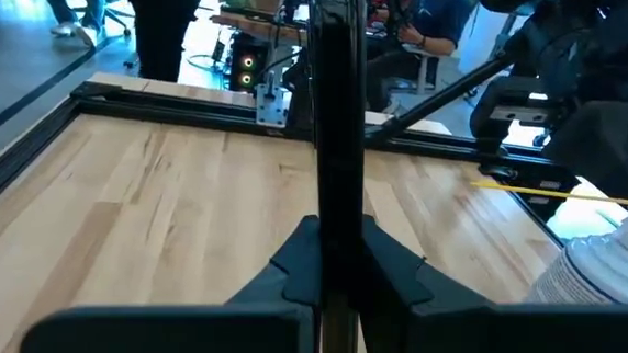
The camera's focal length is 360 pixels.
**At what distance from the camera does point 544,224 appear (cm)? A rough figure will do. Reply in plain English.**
The camera is 57 cm from point 544,224.

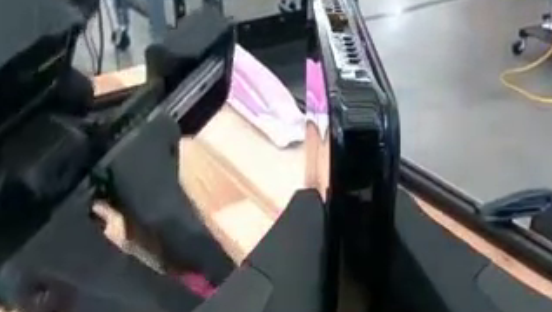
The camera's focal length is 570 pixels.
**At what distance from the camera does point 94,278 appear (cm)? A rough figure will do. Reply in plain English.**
The camera is 18 cm from point 94,278.

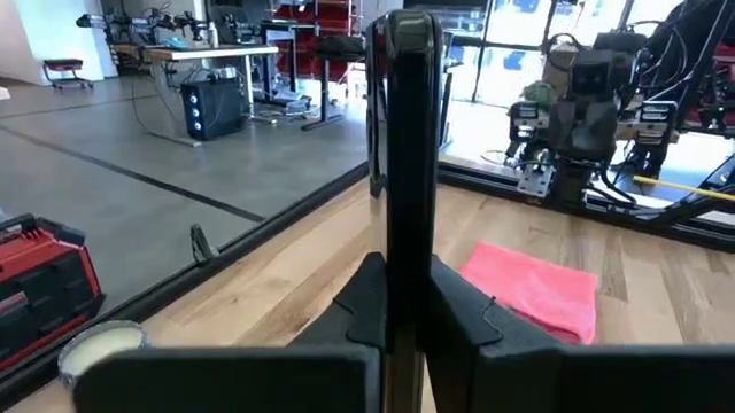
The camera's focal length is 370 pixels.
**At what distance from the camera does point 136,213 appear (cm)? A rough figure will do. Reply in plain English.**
The camera is 220 cm from point 136,213.

